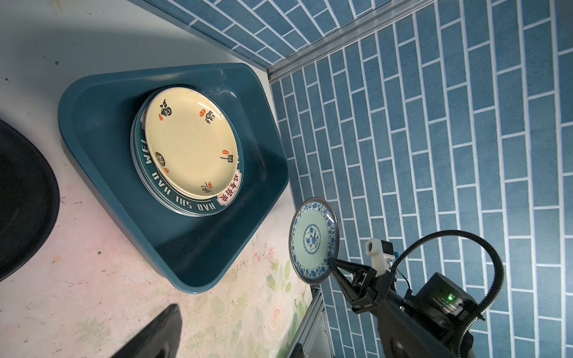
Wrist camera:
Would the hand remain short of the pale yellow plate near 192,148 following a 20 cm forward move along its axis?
Yep.

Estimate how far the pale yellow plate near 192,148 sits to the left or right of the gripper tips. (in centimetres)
left: 12.9

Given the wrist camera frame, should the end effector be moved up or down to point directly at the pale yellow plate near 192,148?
up

